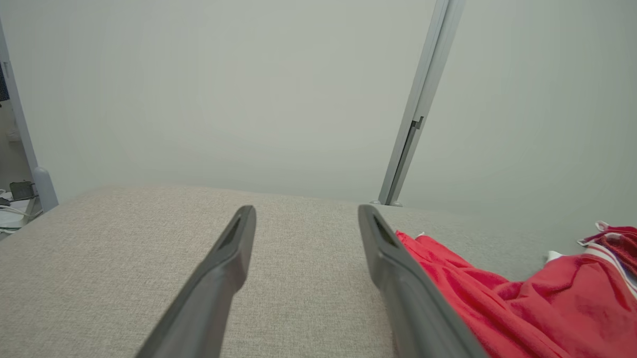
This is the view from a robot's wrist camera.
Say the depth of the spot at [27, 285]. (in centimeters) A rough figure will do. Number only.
22
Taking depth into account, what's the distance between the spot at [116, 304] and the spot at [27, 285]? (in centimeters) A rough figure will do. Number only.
9
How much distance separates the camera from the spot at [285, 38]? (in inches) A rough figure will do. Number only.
23
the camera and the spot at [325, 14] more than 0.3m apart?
Yes
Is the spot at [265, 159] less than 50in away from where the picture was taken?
Yes
